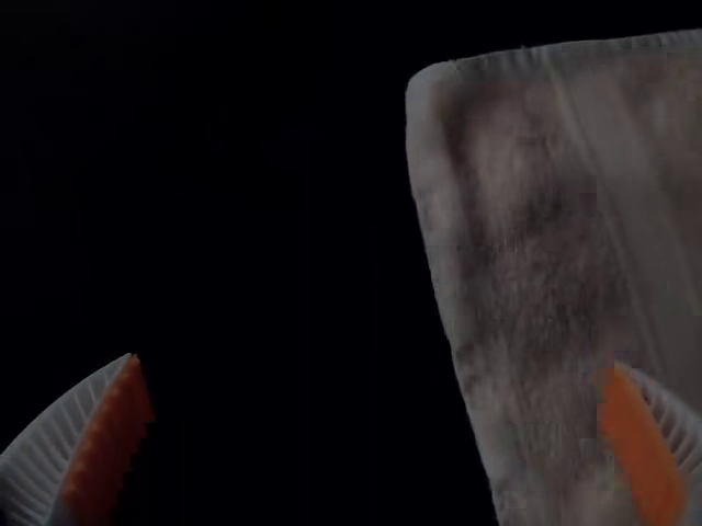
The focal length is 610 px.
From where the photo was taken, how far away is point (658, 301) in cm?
19.1

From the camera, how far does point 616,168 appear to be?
0.207 meters

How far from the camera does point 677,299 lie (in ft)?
0.626

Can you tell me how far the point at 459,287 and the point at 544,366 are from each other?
0.039 metres

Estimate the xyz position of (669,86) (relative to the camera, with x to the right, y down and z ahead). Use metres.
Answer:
(0.123, -0.079, 0.216)

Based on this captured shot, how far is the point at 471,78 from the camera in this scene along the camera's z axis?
0.217 metres

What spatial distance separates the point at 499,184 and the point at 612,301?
2.25 inches

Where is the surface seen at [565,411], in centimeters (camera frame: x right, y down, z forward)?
(6.0, 4.5, 18.3)

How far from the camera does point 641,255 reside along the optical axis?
0.645 ft

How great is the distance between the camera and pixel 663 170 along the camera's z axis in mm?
206

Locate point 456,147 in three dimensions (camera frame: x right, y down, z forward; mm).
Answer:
(28, -45, 212)

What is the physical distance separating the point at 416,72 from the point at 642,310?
0.124 meters

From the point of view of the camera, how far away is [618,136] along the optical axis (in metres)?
0.210

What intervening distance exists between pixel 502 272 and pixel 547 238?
0.021 meters

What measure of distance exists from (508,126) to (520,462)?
0.119 meters

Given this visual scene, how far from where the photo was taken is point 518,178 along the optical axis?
0.682 feet

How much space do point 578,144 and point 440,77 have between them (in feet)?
0.189

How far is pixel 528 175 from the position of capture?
0.208 m
